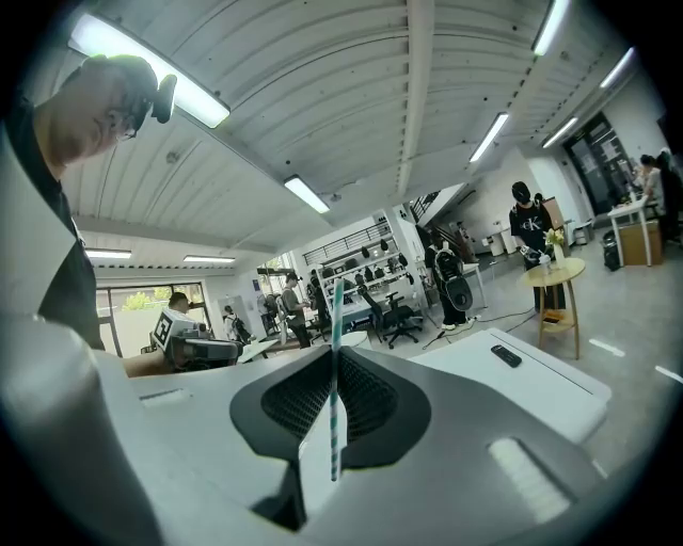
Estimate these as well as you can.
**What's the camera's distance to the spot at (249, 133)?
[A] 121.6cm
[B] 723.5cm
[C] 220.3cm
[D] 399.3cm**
A

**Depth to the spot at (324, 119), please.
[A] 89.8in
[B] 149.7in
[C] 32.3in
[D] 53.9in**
D

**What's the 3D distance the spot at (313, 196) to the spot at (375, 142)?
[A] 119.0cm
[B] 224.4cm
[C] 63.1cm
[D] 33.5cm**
A

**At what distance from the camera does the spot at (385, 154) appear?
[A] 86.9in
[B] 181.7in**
A

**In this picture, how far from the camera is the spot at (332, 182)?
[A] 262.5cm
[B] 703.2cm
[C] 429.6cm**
A

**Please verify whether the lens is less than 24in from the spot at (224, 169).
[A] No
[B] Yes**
A

